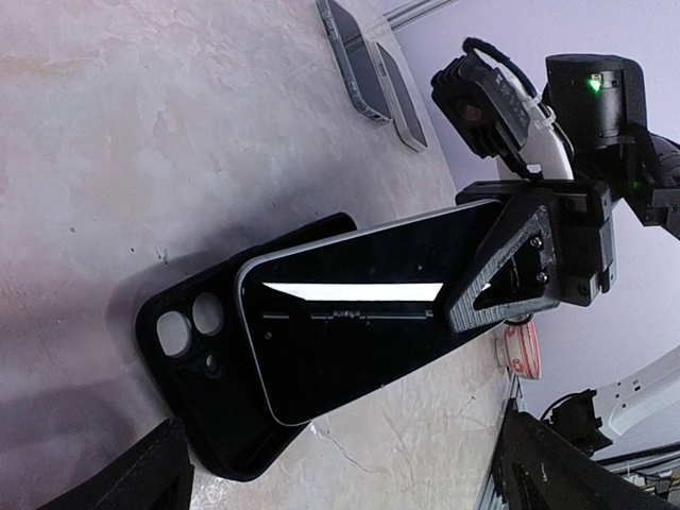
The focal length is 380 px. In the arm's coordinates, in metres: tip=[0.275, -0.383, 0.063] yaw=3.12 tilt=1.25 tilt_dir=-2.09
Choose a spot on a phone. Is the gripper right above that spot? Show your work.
Phone: at (343, 312)
Where the gripper would land: (222, 440)
Error right in the image ≈ 0.023 m
Error up in the image ≈ 0.050 m
Image right, in the arm's axes = (cos(yaw), sin(yaw)) = (cos(3.12), sin(3.12)) = (-1.000, 0.022)
Image up, in the arm's axes = (-sin(yaw), cos(yaw)) = (-0.022, -1.000)
Move = error right × image right + error up × image up = 0.023 × (-1.000, 0.022) + 0.050 × (-0.022, -1.000) = (-0.024, -0.049) m
New position = tip + move = (0.275, -0.383) + (-0.024, -0.049) = (0.251, -0.432) m
Length of the move = √((-0.024)² + (-0.049)²) = 0.055 m
Lined up (within 0.02 m)? 0.055 ≥ 0.02, so no
